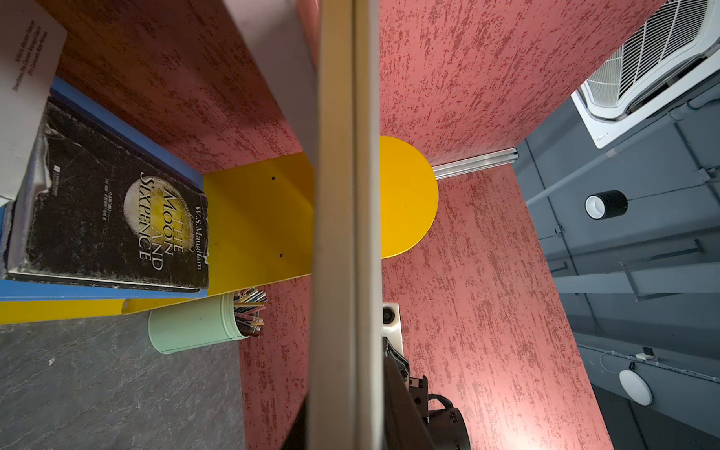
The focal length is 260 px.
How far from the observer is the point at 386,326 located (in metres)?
0.338

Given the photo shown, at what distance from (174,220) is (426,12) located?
1.377 feet

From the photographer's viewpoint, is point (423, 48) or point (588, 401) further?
point (588, 401)

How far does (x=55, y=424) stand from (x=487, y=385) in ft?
2.833

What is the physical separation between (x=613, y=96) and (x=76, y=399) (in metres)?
2.504

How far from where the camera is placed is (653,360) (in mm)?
2159

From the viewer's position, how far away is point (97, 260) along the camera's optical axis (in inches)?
9.49

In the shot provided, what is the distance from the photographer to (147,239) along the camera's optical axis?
0.303 metres

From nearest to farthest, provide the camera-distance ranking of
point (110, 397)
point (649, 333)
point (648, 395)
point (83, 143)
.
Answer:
point (83, 143), point (110, 397), point (648, 395), point (649, 333)

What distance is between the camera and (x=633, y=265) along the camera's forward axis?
2.110 meters

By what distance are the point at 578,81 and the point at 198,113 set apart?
29.53 inches

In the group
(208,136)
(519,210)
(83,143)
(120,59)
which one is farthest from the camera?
(519,210)

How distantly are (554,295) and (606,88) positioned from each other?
5.359ft

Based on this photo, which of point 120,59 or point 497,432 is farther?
point 497,432

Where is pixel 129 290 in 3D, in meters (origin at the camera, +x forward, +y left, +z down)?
(0.291, 0.256, 0.068)

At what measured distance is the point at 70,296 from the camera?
235mm

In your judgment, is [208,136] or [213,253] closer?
[213,253]

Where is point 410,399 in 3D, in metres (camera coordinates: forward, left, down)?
(0.075, -0.014, 0.046)

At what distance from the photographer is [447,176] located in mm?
873

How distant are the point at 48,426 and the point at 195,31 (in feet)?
1.546

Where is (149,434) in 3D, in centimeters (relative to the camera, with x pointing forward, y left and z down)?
(43.5, 34.6, 32.2)

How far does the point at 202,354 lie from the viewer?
59.4cm

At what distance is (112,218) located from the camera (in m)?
0.264
